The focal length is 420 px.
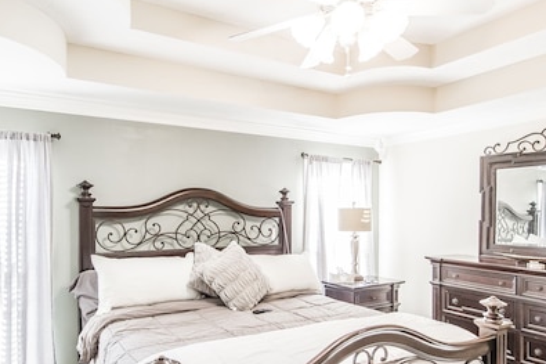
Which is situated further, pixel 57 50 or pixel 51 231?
pixel 51 231

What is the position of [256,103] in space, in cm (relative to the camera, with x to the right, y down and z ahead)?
(-15, -66, 365)

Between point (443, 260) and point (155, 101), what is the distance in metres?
2.92

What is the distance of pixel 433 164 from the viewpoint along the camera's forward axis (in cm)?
462

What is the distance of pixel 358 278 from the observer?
4.17m

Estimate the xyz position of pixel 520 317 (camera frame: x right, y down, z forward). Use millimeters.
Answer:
(1940, 1071, 3301)

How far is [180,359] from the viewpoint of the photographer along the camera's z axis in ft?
5.86

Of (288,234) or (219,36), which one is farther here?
(288,234)

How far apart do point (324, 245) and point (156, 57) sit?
2531mm

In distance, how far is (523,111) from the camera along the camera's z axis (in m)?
3.74

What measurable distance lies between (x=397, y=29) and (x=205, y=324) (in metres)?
1.97

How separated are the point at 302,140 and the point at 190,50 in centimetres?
185

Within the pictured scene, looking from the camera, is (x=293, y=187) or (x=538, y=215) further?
(x=293, y=187)

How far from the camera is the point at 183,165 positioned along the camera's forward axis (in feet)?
12.6

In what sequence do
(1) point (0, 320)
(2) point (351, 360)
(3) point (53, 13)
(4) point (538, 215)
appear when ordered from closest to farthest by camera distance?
(2) point (351, 360)
(3) point (53, 13)
(1) point (0, 320)
(4) point (538, 215)

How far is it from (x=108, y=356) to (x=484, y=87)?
11.1ft

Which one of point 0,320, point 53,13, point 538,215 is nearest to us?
point 53,13

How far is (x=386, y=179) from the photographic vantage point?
5.15 m

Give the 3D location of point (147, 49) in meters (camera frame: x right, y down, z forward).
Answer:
(-0.88, -0.92, 3.01)

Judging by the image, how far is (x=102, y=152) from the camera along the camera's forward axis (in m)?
3.48

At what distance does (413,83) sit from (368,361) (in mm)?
2703

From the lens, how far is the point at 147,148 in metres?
3.67

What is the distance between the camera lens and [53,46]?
8.28ft
